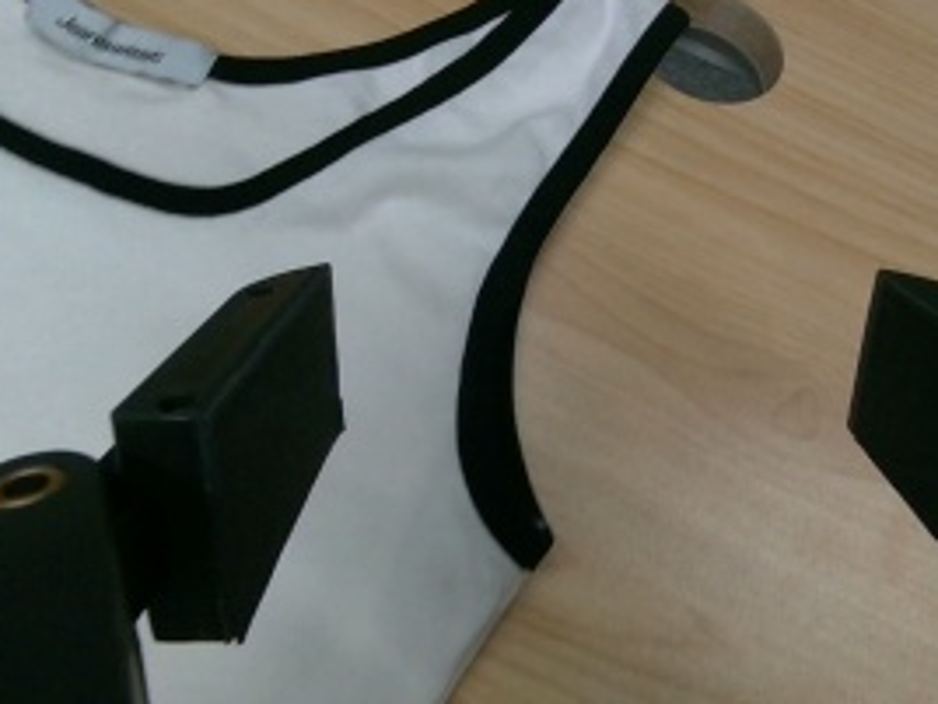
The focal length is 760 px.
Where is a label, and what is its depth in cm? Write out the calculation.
Pixel: (106, 43)
Edge pixels: (28, 3), (202, 79)
Apparent span = sqrt((202 - 28)^2 + (79 - 3)^2) = 190 px
True span ≈ 5.6 cm
Depth = focal length * true span / apparent span = 760 * 5.6 / 190 = 22.4 cm
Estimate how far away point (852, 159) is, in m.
0.23
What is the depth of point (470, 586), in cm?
16.4
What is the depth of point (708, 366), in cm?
19.4
